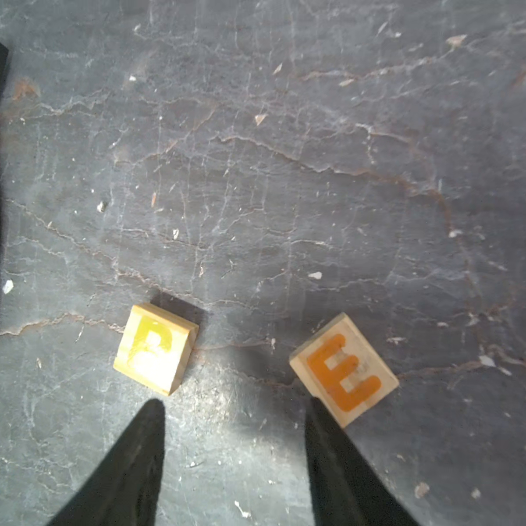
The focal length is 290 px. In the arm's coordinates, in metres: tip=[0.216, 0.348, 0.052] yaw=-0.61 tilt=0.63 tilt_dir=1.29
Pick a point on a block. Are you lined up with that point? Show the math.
Block: pixel (340, 367)
Where the gripper would land if it went straight down: (257, 386)
Error right in the picture ≈ 0.035 m
Error up in the picture ≈ 0.012 m
Picture right, in the arm's axes = (cos(yaw), sin(yaw)) = (cos(-0.61), sin(-0.61)) = (0.820, -0.573)
Picture up, in the arm's axes = (-sin(yaw), cos(yaw)) = (0.573, 0.820)
Move = error right · picture right + error up · picture up = 0.035 · (0.820, -0.573) + 0.012 · (0.573, 0.820) = (0.036, -0.010) m
Goal = tip + move = (0.216, 0.348) + (0.036, -0.010) = (0.252, 0.338) m
Distance to move = √(0.036² + (-0.010)²) = 0.037 m
Lined up (within 0.02 m)? 0.037 ≥ 0.02, so no
